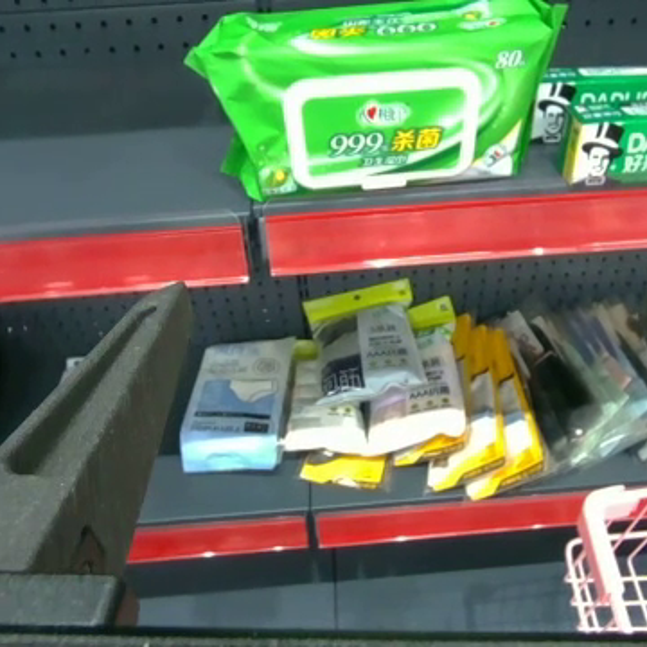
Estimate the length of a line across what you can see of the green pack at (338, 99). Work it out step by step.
Real size ≈ 18.2 cm
Endpoints: (223, 108), (537, 86)
Apparent size = √((537 - 223)² + (108 - 86)²) = 315 px
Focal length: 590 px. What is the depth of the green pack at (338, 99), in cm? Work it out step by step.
Depth = focal length × real size / apparent size = 590 × 18.2 / 315 = 34.1 cm
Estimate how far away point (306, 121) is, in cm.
33.8
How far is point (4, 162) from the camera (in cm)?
44.6
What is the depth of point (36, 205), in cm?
40.0
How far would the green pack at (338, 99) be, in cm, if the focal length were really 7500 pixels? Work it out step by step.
Depth = focal length × real size / apparent size = 7500 × 18.2 / 315 = 433.3 cm
